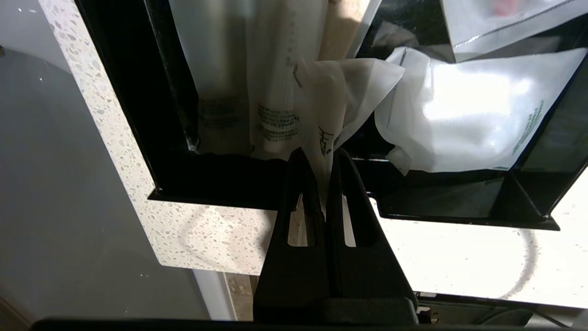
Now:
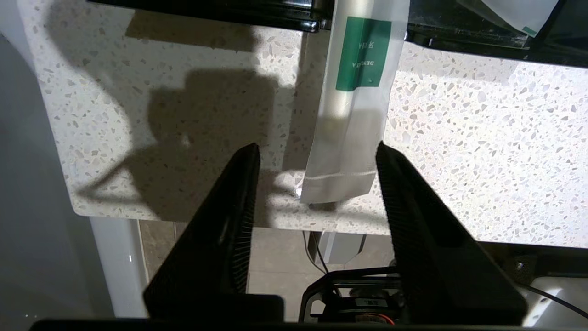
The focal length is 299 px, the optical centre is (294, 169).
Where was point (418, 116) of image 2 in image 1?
hidden
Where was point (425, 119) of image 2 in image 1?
hidden
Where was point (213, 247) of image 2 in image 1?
on the gripper
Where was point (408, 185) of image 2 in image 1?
on the gripper
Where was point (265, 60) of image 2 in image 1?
hidden
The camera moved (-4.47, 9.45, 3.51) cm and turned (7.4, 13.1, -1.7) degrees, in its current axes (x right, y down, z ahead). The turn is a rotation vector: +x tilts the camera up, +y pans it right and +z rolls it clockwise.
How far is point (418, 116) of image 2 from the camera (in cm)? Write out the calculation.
Match in image 1: hidden, so can't triangulate
Estimated depth ≈ 18.9 cm
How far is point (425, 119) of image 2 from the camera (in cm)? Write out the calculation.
Match in image 1: hidden, so can't triangulate
Estimated depth ≈ 19.0 cm
